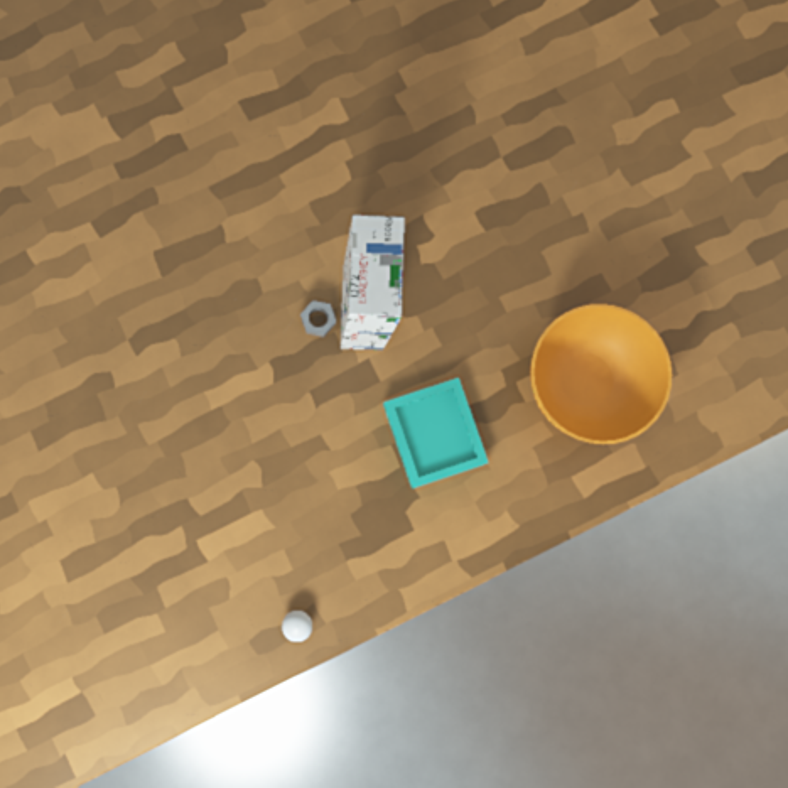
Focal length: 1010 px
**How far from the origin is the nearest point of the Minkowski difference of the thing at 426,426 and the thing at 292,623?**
About 16.5 cm.

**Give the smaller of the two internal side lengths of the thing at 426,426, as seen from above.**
About 6.3 cm.

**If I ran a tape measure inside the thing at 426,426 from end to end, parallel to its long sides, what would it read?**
About 7.4 cm.

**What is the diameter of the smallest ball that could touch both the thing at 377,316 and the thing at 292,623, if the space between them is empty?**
About 26.9 cm.

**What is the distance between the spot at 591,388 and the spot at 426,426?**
About 17.6 cm.

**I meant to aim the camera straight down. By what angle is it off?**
About 8°.

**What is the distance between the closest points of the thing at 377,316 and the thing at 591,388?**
About 14.3 cm.

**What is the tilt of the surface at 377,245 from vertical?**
About 90°.

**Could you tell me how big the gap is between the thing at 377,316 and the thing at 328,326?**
About 0.6 cm.

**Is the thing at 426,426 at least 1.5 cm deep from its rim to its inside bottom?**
Nope.

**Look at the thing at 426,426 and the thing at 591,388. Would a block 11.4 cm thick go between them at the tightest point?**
Nope.

